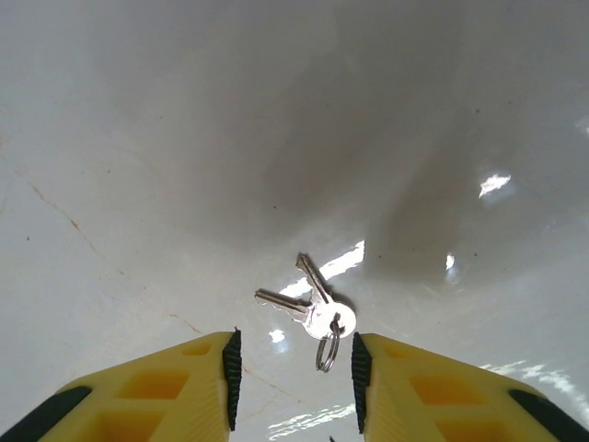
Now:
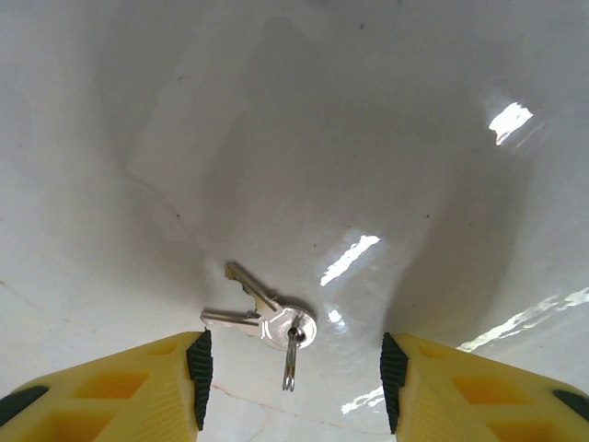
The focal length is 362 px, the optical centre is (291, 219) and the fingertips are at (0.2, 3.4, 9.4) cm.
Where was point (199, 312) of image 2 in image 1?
[254, 291]
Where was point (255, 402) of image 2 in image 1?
[267, 383]
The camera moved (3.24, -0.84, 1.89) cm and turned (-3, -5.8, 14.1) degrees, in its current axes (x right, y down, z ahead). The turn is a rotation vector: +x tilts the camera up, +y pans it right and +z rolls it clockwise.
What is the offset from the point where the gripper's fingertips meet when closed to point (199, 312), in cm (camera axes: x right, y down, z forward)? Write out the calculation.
In image 1: (254, 291)
Lens distortion: small
Corrected for the turn = (254, 291) rotated by (3, 5.8, -14.1) degrees = (307, 274)
Parallax in x = 307 − 199 = 108 px
Pixels from centre = 307 − 291 = 16 px
Depth = (focal length × move right − pixels from centre × move ahead) ÷ parallax = (362 × 3.24 − 16 × 1.89) ÷ 108 = (1172.88 − 30.24) ÷ 108 = 1142.64 ÷ 108 = 10.6 cm
Right of the camera = (x − centre x) × depth ÷ focal length = (199 − 291) × 10.6 ÷ 362 = -2.7 cm
Down from the camera = (y − centre y) × depth ÷ focal length = (312 − 219) × 10.6 ÷ 362 = 2.7 cm
Offset = (right, down, depth) − fingertips = (-2.7, 2.7, 10.6) − (0.2, 3.4, 9.4) = (-2.9, -0.7, 1.2) cm
Would the fingertips close on that exact spot? maybe
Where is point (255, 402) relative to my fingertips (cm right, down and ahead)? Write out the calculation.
In image 1: (267, 383)
Lens distortion: small
Corrected for the turn = (267, 383) rotated by (3, 5.8, -14.1) degrees = (341, 358)
Parallax in x = 341 − 255 = 86 px
Pixels from centre = 341 − 291 = 50 px
Depth = (focal length × move right − pixels from centre × move ahead) ÷ parallax = (362 × 3.24 − 50 × 1.89) ÷ 86 = (1172.88 − 94.5) ÷ 86 = 1078.38 ÷ 86 = 12.5 cm
Right of the camera = (x − centre x) × depth ÷ focal length = (255 − 291) × 12.5 ÷ 362 = -1.2 cm
Down from the camera = (y − centre y) × depth ÷ focal length = (402 − 219) × 12.5 ÷ 362 = 6.3 cm
Offset = (right, down, depth) − fingertips = (-1.2, 6.3, 12.5) − (0.2, 3.4, 9.4) = (-1.4, 2.9, 3.1) cm
Would the fingertips close on that exact spot? no
